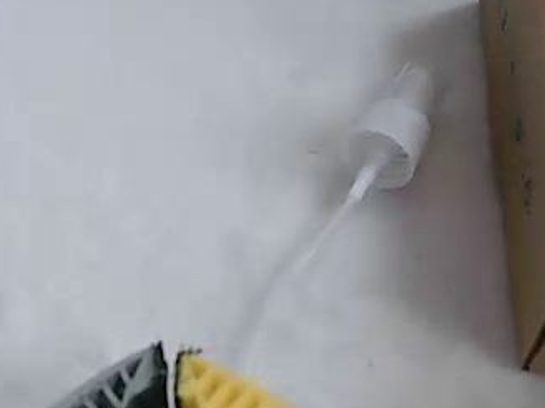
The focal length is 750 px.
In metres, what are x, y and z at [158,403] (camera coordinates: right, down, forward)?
(-0.020, 0.035, 0.128)

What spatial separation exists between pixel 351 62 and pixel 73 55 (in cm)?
10.1

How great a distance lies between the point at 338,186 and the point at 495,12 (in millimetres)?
80

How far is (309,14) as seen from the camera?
0.922ft

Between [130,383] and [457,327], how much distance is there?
10.9 centimetres

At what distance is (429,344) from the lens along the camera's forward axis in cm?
20.3

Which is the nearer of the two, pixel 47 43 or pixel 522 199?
pixel 522 199

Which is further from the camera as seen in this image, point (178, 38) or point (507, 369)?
point (178, 38)

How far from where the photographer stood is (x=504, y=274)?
0.704 ft

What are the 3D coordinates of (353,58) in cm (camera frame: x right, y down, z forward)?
(2.8, -5.1, 26.7)

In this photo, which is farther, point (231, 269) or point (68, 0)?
point (68, 0)

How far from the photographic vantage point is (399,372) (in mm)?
198

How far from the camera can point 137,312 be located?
210 millimetres

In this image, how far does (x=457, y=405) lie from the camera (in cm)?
19.3

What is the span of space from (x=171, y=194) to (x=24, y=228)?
0.047 meters

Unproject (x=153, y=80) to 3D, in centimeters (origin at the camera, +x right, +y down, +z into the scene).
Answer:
(-4.2, -4.4, 26.4)

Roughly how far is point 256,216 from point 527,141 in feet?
0.257

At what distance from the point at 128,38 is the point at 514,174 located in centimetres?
14.6

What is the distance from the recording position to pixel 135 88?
262mm

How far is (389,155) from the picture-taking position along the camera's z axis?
23.7 centimetres

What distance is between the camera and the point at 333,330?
20.6 centimetres
